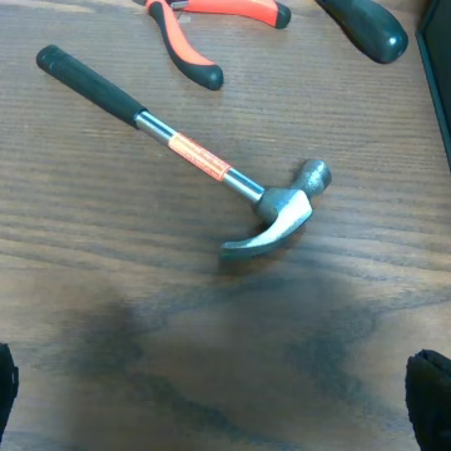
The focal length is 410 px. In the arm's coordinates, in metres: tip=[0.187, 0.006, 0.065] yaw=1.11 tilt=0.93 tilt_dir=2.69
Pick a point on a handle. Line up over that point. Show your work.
Handle: pixel (58, 63)
Going straight down, the gripper lands at: (212, 397)
Error right in the image ≈ -0.090 m
Error up in the image ≈ 0.176 m
Image right, in the arm's axes = (cos(yaw), sin(yaw)) = (cos(1.11), sin(1.11)) = (0.445, 0.896)
Image up, in the arm's axes = (-sin(yaw), cos(yaw)) = (-0.896, 0.445)
Move = error right × image right + error up × image up = -0.090 × (0.445, 0.896) + 0.176 × (-0.896, 0.445) = (-0.198, -0.002) m
Target = tip + move = (0.187, 0.006) + (-0.198, -0.002) = (-0.011, 0.004) m
Length of the move = √((-0.198)² + (-0.002)²) = 0.198 m
Lined up before the move (within 0.02 m)? 0.198 ≥ 0.02, so no
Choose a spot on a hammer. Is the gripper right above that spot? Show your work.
Hammer: pixel (281, 204)
Going straight down, the gripper lands at: (212, 397)
Error right in the image ≈ 0.031 m
Error up in the image ≈ 0.079 m
Image right, in the arm's axes = (cos(yaw), sin(yaw)) = (cos(1.11), sin(1.11)) = (0.445, 0.896)
Image up, in the arm's axes = (-sin(yaw), cos(yaw)) = (-0.896, 0.445)
Move = error right × image right + error up × image up = 0.031 × (0.445, 0.896) + 0.079 × (-0.896, 0.445) = (-0.057, 0.063) m
Target = tip + move = (0.187, 0.006) + (-0.057, 0.063) = (0.130, 0.069) m
Length of the move = √((-0.057)² + 0.063²) = 0.085 m
Lined up (within 0.02 m)? 0.085 ≥ 0.02, so no
